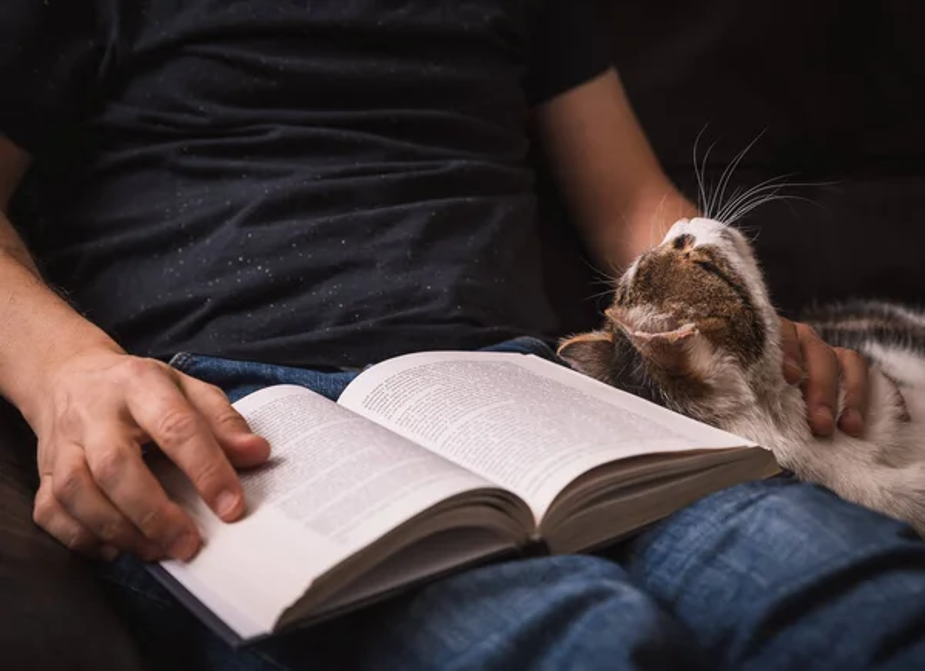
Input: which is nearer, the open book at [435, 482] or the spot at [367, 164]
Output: That's the open book at [435, 482].
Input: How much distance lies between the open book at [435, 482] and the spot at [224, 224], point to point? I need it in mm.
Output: Looks like 268 mm.
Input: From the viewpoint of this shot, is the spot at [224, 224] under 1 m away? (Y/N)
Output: Y
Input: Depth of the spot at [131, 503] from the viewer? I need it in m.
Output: 0.601 m.
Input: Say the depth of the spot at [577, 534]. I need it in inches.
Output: It's about 25.0 in away.
